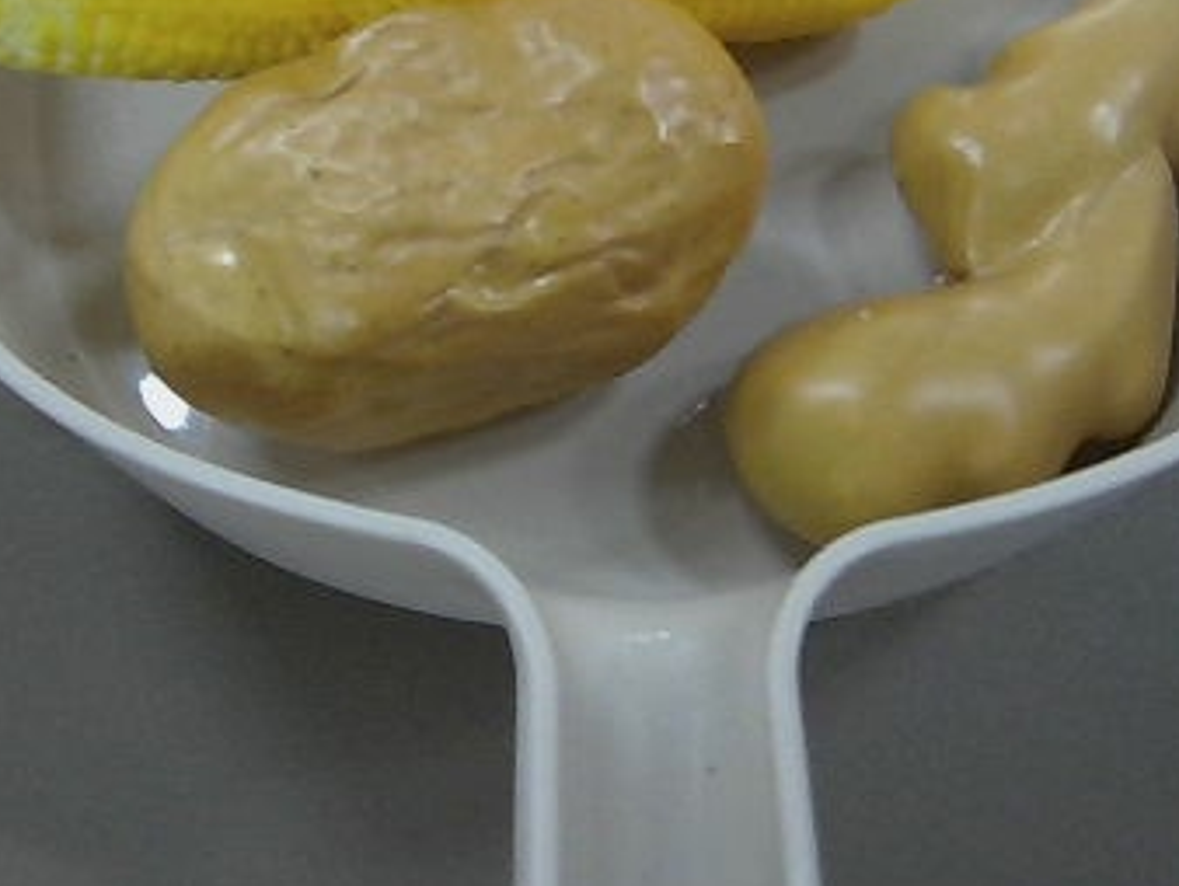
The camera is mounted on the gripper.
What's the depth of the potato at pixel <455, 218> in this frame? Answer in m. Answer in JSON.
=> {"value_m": 0.204}
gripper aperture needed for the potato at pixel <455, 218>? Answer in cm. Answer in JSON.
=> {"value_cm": 5.4}
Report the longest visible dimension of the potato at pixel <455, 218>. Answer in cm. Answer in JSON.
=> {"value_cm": 8.6}
